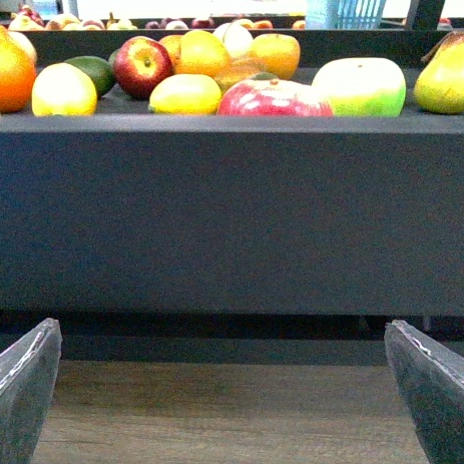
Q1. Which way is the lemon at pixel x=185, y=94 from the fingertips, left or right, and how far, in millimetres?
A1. 11 millimetres left

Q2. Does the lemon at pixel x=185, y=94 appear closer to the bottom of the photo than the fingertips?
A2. no

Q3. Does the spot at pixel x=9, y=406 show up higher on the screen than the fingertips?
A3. no

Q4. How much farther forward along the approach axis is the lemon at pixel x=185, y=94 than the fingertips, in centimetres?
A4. 35 centimetres

